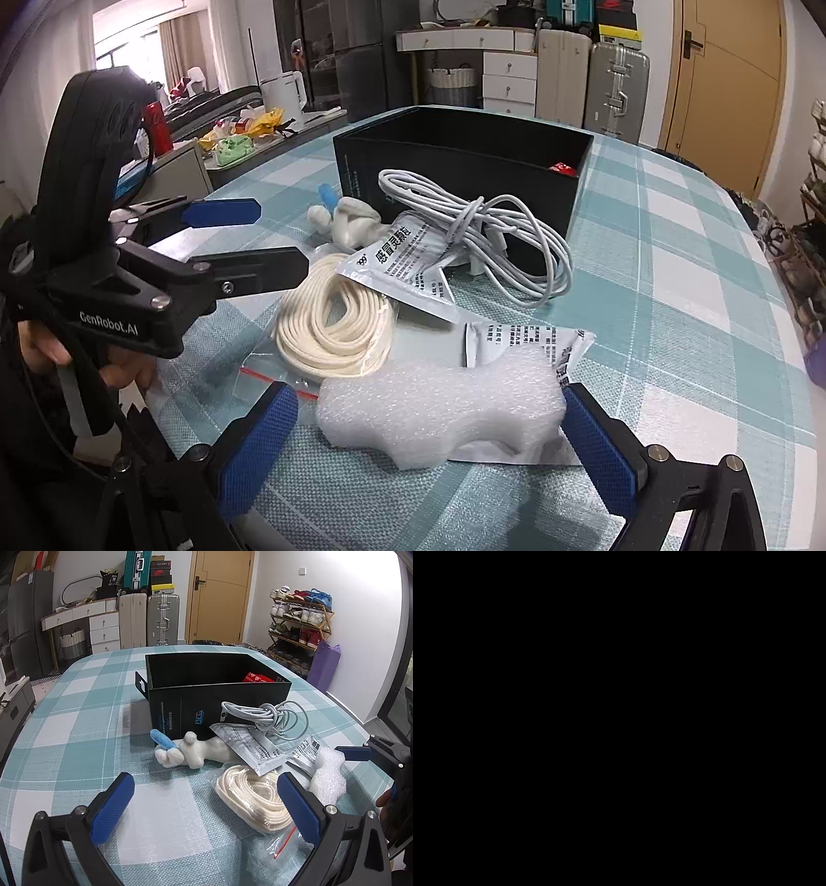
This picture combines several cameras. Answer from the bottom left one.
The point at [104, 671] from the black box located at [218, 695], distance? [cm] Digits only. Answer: 33.9
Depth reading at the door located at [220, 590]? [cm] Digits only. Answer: 192.9
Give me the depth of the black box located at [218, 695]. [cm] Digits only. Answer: 17.5
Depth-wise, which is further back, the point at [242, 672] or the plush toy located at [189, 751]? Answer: point at [242, 672]
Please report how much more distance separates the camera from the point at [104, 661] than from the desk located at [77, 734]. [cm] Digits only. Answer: 23.4
